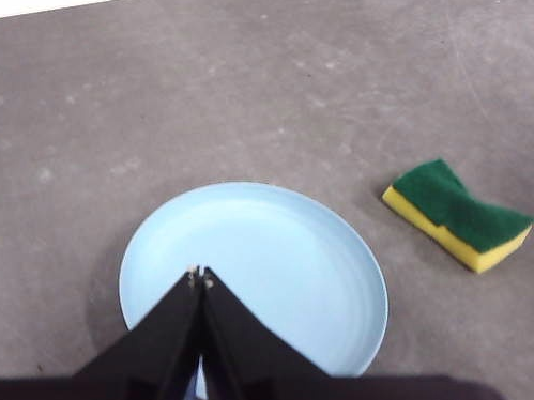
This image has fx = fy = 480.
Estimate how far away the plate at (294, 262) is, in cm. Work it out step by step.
True span ≈ 20.0 cm
Edge pixels: (131, 240), (386, 300)
Span in the image = √((386 − 131)² + (300 − 240)²) = 262 px
Distance from the camera = focal length × true span / span in the image = 480 × 20.0 / 262 = 36.6 cm
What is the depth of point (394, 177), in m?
0.50
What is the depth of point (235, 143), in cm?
52.3
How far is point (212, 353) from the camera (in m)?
0.10
